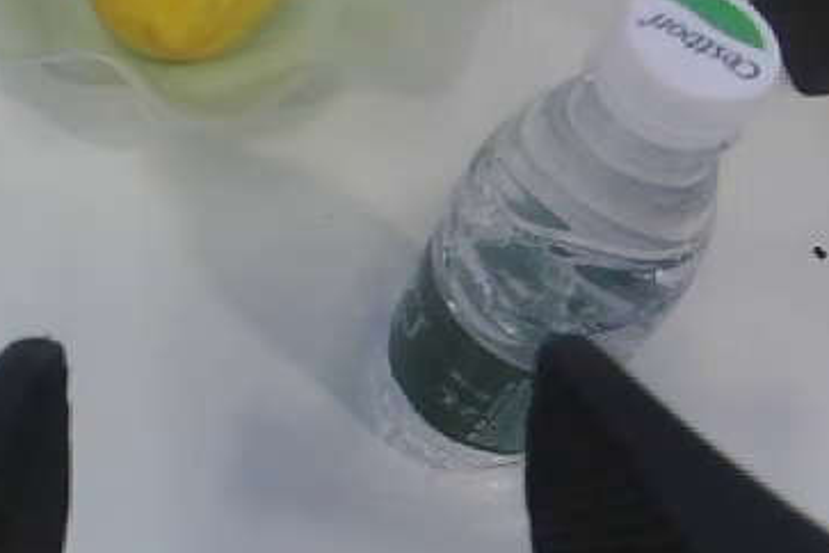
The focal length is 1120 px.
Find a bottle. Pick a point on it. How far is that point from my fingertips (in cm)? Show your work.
Where the fingertips would meet: pixel (305, 452), depth: about 12.0 cm
Bottle: pixel (576, 227), depth: about 24.3 cm
Ahead = object depth - fingertip depth = 24.3 - 12.0 = 12.3 cm
Right of the fingertips: about 6.1 cm
Down from the fingertips: about -1.2 cm
Distance = sqrt(ahead^2 + right^2 + down^2) = sqrt(12.3^2 + 6.1^2 + (-1.2)^2) = 13.8 cm
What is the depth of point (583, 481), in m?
0.10
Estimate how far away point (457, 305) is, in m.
0.28
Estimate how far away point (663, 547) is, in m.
0.08
